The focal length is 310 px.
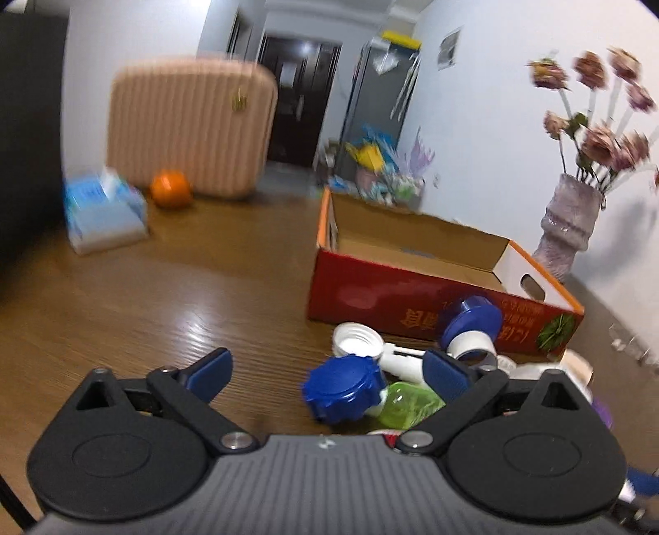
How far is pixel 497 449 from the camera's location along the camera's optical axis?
50mm

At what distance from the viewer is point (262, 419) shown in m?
0.18

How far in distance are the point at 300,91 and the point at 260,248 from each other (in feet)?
15.01

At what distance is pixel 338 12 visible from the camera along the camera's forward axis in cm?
320.2

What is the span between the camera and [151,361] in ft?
0.62

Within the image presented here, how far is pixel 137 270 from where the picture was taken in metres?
0.28

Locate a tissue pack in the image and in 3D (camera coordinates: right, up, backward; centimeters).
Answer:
[103,210], at (-26.1, 7.6, -28.2)

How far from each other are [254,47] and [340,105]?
5.296 ft

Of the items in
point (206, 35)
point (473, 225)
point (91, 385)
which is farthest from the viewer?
point (206, 35)

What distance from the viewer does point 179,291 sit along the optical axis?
10.53 inches

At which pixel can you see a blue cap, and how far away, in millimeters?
(344, 388), 172 millimeters

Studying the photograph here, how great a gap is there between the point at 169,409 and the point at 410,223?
44.2cm

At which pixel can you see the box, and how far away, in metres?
[412, 296], 0.263 metres

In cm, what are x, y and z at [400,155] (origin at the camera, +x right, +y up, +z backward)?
(67.8, 111.0, -265.0)

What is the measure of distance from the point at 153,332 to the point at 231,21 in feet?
11.77

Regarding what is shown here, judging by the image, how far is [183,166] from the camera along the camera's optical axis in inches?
17.96

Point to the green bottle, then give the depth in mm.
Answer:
(407, 405), 179 mm

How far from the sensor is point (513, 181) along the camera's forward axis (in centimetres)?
108.0

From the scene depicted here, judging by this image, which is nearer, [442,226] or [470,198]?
[442,226]

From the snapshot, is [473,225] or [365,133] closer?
[473,225]

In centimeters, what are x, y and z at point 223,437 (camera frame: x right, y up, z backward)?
(-2.4, -3.7, -6.0)
